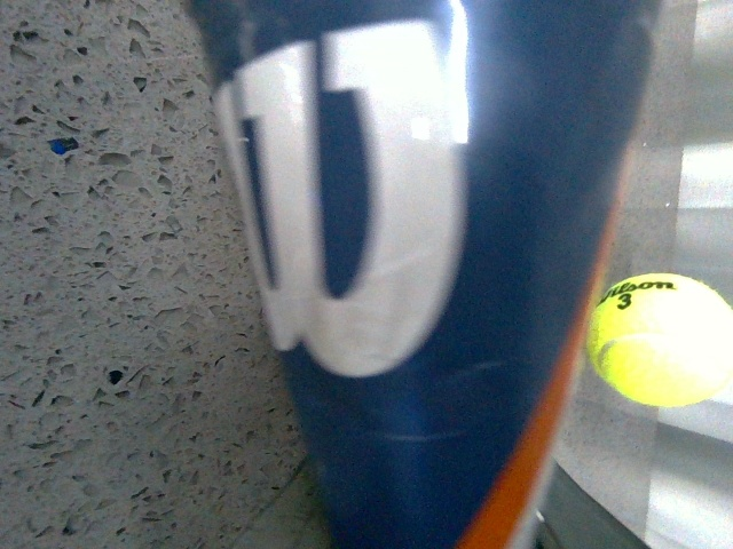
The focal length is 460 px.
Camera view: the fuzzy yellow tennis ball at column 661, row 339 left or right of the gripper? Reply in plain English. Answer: Easy: right.
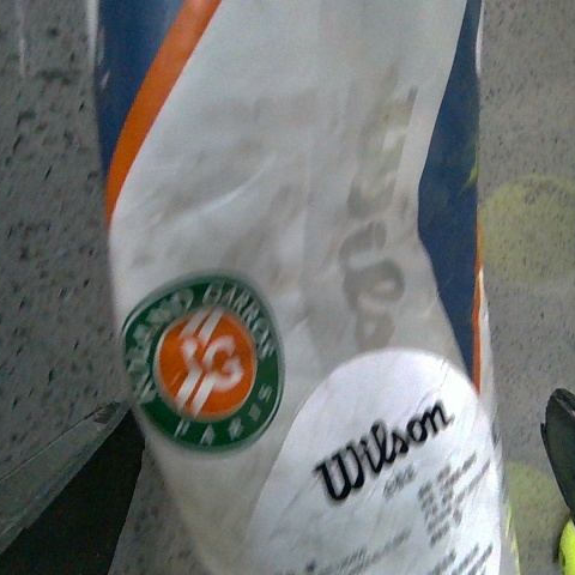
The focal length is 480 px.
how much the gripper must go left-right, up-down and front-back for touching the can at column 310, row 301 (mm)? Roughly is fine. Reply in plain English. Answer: The fingertips need to go 6 millimeters left, 29 millimeters up and 8 millimeters back.
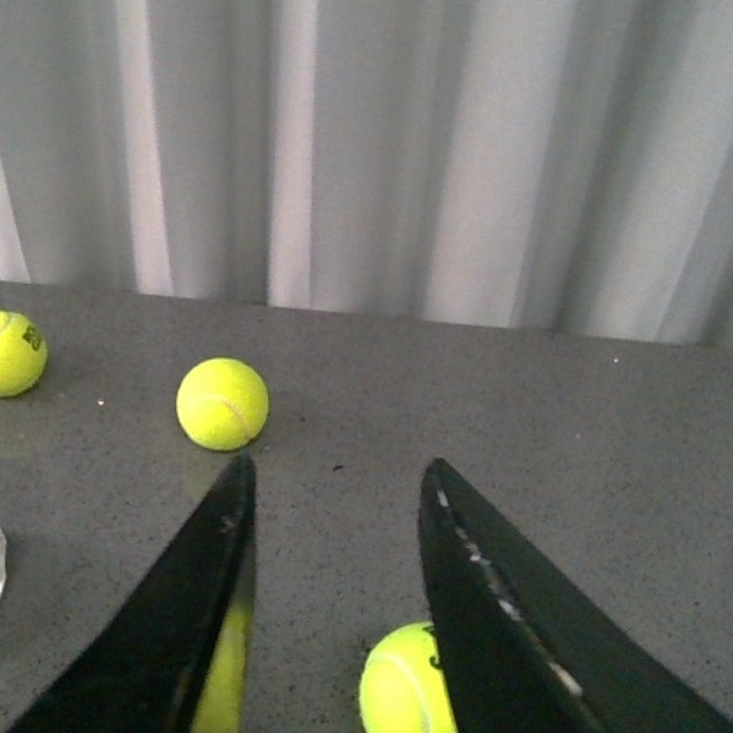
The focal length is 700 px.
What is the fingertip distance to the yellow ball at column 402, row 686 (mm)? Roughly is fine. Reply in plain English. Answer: It's 264 millimeters.
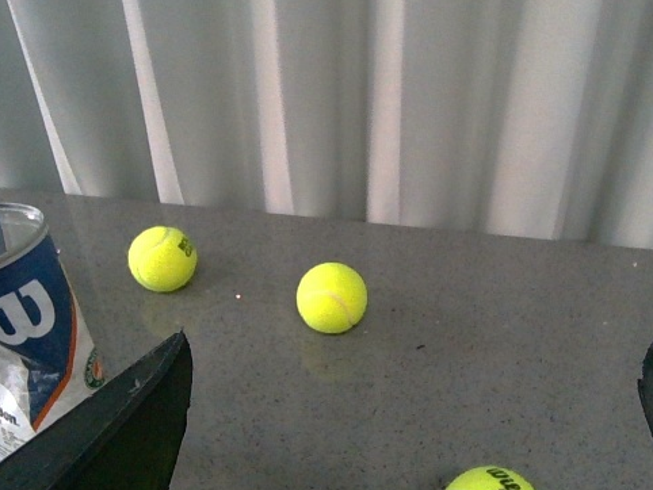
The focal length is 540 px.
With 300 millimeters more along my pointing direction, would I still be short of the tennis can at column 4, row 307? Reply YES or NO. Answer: NO
